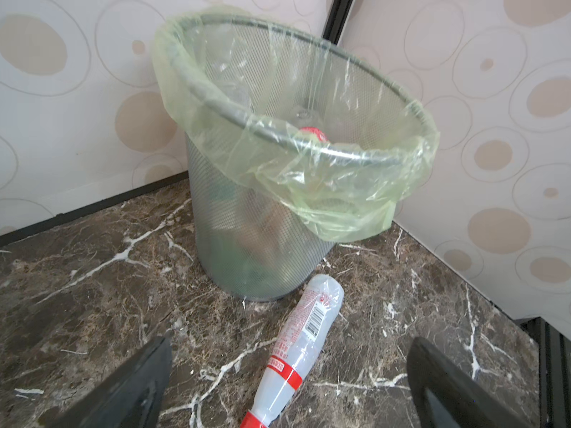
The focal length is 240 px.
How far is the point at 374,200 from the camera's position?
182 millimetres

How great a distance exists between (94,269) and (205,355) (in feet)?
0.63

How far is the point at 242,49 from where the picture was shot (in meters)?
0.30

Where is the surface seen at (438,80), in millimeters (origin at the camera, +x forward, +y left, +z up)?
(483, -314, 255)

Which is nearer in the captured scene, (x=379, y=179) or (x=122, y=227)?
(x=379, y=179)

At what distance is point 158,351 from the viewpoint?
0.280 feet

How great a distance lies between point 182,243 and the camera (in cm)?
40.1

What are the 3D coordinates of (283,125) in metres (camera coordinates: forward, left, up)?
(0.149, 0.001, 0.052)

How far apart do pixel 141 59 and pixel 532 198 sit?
0.72 m

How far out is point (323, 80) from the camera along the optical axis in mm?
349

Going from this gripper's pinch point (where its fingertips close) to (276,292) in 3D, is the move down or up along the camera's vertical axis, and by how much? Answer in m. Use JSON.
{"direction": "down", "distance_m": 0.058}

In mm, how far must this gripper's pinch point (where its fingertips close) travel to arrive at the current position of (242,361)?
266

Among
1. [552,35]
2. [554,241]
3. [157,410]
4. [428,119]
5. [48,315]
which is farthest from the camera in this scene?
[554,241]

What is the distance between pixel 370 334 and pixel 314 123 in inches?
13.03

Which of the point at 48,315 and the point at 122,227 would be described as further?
the point at 122,227

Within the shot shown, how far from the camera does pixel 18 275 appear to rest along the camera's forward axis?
1.022 feet

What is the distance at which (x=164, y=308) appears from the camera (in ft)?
1.09

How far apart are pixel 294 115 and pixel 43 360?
42.4 centimetres

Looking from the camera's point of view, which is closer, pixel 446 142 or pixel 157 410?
pixel 157 410

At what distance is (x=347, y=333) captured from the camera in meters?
0.38

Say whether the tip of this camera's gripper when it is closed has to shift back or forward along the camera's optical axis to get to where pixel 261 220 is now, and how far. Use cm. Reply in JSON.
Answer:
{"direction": "forward", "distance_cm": 14.1}

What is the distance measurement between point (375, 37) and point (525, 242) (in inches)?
20.43

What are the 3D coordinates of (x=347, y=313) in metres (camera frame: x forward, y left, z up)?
(0.401, -0.105, -0.156)

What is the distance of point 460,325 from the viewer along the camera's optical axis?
17.62 inches

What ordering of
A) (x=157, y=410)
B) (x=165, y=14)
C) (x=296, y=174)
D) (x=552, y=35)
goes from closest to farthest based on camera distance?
(x=157, y=410) < (x=296, y=174) < (x=165, y=14) < (x=552, y=35)

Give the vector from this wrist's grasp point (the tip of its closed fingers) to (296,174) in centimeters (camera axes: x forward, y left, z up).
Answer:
(6.4, -0.6, 7.5)

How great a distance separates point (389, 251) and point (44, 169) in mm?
615
